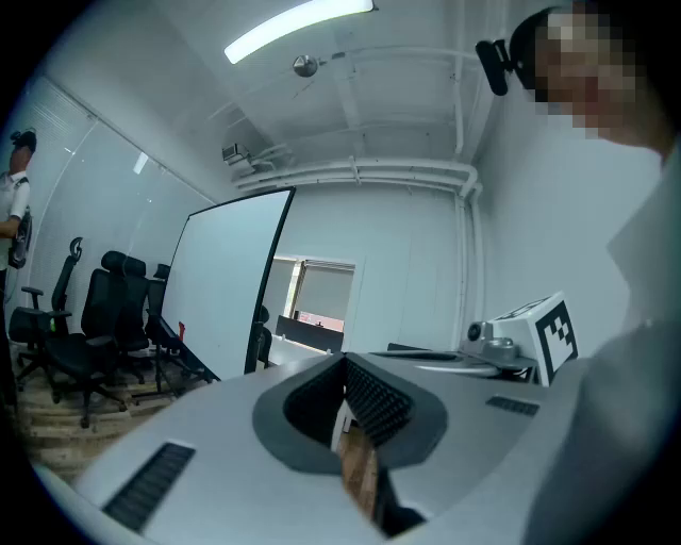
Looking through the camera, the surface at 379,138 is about 178 cm away.
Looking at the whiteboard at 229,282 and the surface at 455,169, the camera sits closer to the whiteboard at 229,282.
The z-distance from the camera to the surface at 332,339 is 154 cm.
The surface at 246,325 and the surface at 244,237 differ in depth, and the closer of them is the surface at 246,325.
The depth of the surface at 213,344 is 56 cm.
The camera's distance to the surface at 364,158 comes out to 153 cm.
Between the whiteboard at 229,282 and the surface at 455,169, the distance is 212 cm.
